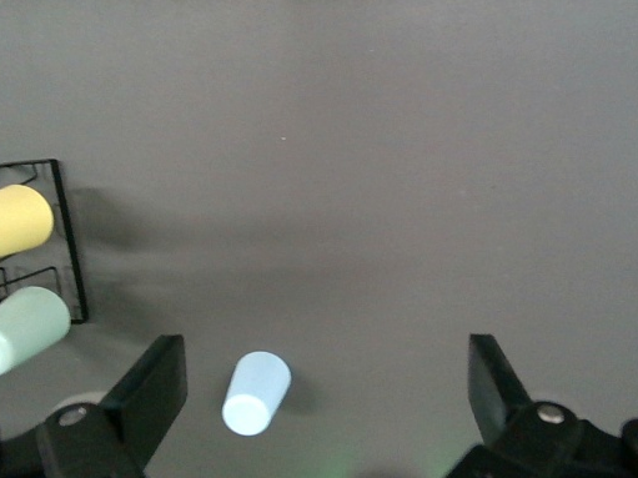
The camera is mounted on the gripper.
[request] Planning a pinch grasp on the blue cup at pixel (255,392): how wide is it? Round it. Don't use digits.
[reply] Seven centimetres.
[request] Give me the longest visible dimension of the blue cup at pixel (255,392). Round it. Don't use digits.
[reply] Ten centimetres.
[request] camera to the blue cup at pixel (255,392) distance pls
Round it. Don't use digits.
[reply] Fifty-eight centimetres.
